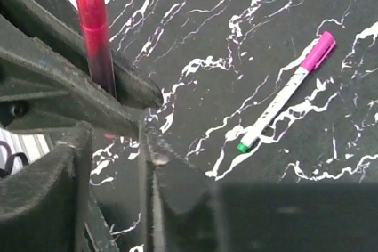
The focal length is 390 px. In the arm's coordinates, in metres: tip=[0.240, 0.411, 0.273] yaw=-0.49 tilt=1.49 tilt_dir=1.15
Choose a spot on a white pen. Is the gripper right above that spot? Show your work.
White pen: at (281, 94)
Where the gripper would land: (318, 239)
Offset right in the image ≈ 0.003 m
Offset up in the image ≈ 0.132 m
Image right, in the arm's axes = (cos(yaw), sin(yaw)) = (cos(-0.49), sin(-0.49)) = (0.882, -0.471)
Image up, in the arm's axes = (-sin(yaw), cos(yaw)) = (0.471, 0.882)
Move = offset right × image right + offset up × image up = 0.003 × (0.882, -0.471) + 0.132 × (0.471, 0.882) = (0.065, 0.115) m
Goal = tip + move = (0.240, 0.411) + (0.065, 0.115) = (0.305, 0.526) m
Distance to move = √(0.065² + 0.115²) = 0.132 m
Lined up (within 0.02 m)? 0.132 ≥ 0.02, so no
